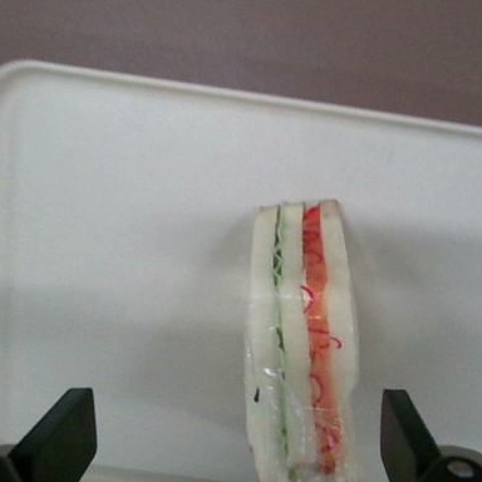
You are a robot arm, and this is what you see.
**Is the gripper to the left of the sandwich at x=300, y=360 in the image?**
Yes

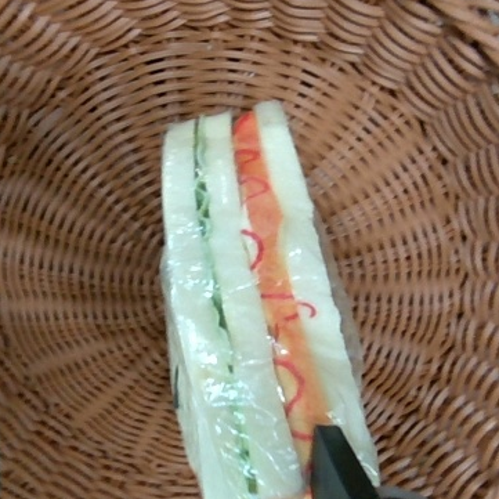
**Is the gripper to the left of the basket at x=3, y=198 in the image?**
No

